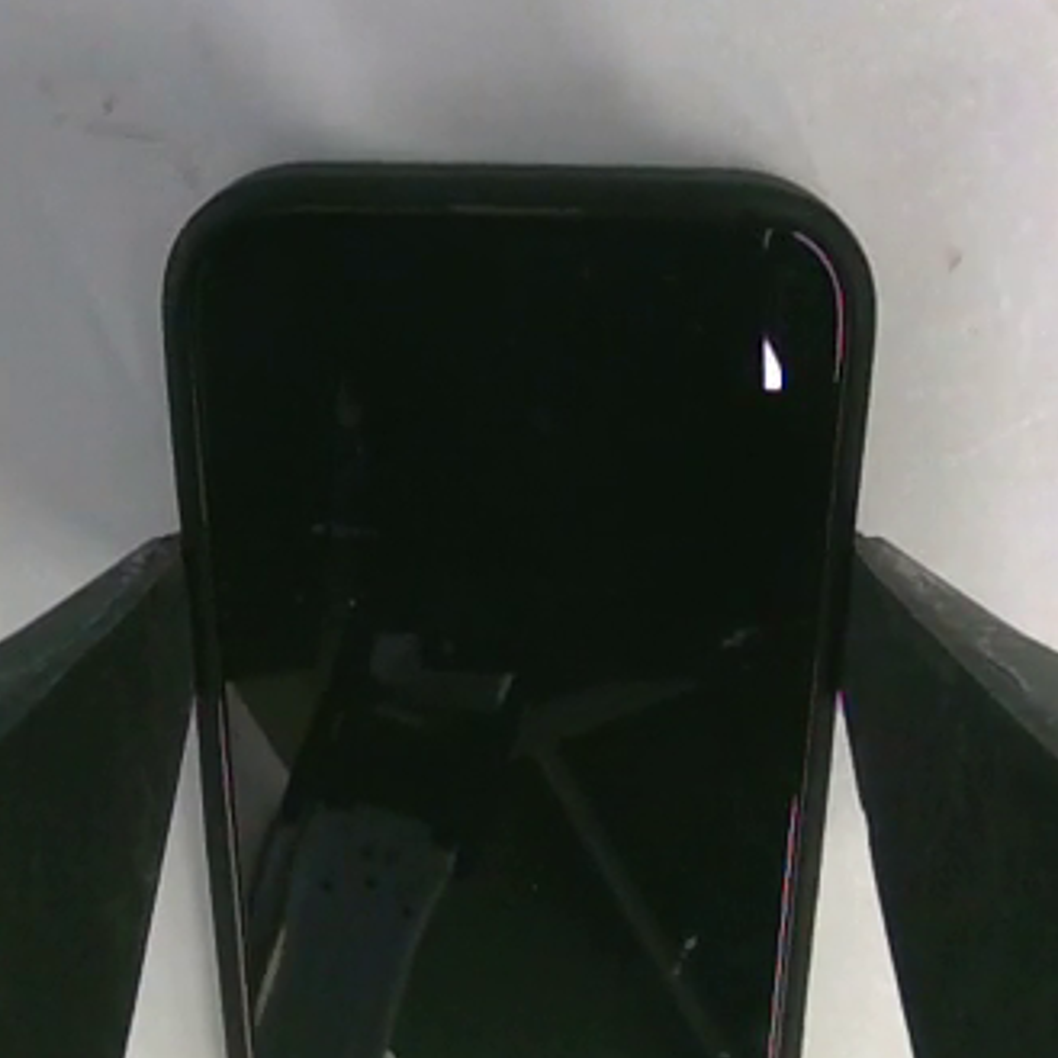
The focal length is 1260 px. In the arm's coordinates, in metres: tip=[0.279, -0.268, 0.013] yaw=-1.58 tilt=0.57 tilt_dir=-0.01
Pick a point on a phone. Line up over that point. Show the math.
Phone: at (519, 429)
Where the gripper would land: (519, 542)
Offset right in the image ≈ 0.001 m
Offset up in the image ≈ 0.016 m
Image right, in the arm's axes = (cos(yaw), sin(yaw)) = (cos(-1.58), sin(-1.58)) = (-0.009, -1.000)
Image up, in the arm's axes = (-sin(yaw), cos(yaw)) = (1.000, -0.009)
Move = offset right × image right + offset up × image up = 0.001 × (-0.009, -1.000) + 0.016 × (1.000, -0.009) = (0.016, -0.001) m
Goal = tip + move = (0.279, -0.268) + (0.016, -0.001) = (0.295, -0.269) m
Distance to move = √(0.016² + (-0.001)²) = 0.016 m
Lined up to begin with (within 0.02 m)? 0.016 < 0.02, so yes
